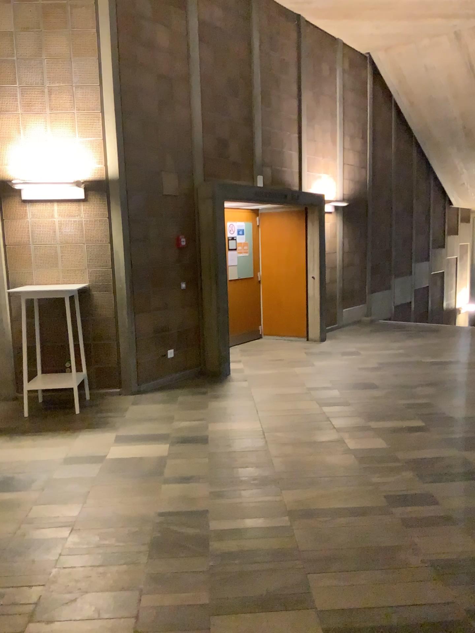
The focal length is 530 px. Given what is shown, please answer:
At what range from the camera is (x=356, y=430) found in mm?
4266

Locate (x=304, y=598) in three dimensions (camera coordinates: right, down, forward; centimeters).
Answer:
(30, 126, 230)

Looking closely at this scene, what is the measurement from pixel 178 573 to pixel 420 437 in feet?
7.60

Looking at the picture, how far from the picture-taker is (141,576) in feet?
8.11

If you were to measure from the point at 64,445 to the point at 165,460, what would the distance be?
2.88ft

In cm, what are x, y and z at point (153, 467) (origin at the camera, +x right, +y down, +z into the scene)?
(-58, 110, 365)

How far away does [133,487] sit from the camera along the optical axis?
3.36 m

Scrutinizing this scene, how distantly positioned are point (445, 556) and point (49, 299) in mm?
3912

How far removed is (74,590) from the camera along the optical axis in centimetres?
237

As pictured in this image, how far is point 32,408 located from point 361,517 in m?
3.23

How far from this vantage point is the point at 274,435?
4.23 meters

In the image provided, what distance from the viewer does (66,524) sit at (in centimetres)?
293

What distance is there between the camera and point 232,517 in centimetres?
298

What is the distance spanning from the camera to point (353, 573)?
8.02 ft

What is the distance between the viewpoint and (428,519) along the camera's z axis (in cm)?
289

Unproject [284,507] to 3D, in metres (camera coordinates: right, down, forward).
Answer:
(0.28, 1.16, 3.08)
